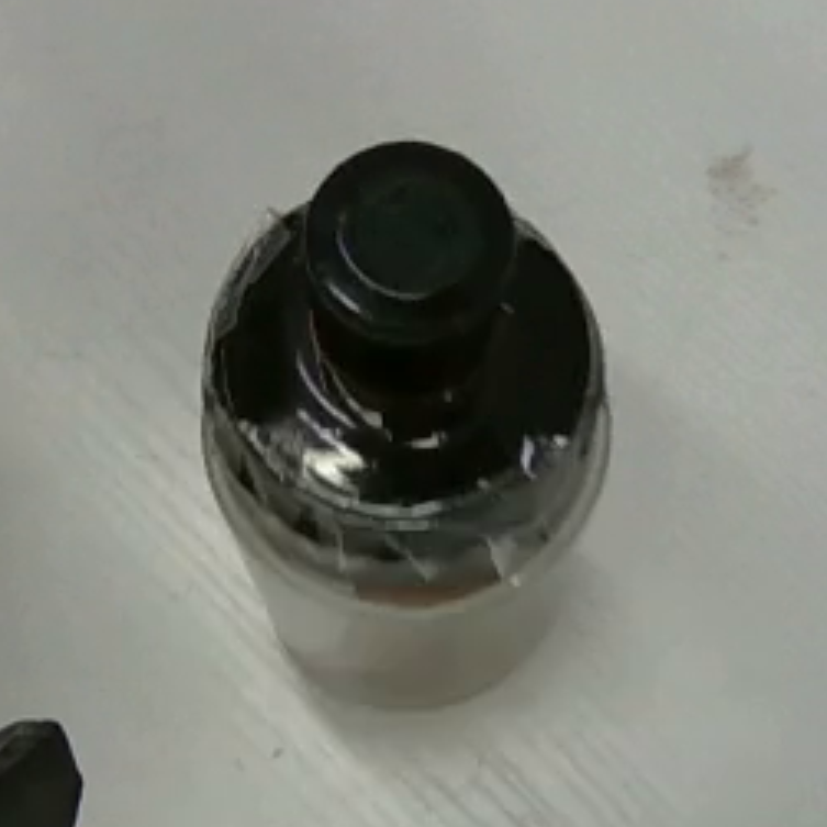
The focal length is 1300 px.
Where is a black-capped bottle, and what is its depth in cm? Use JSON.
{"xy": [403, 406], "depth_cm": 16.7}
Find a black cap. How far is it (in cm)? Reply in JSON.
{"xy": [410, 228], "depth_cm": 14.9}
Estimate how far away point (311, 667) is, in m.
0.270
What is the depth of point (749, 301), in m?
0.301
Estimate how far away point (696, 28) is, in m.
0.321
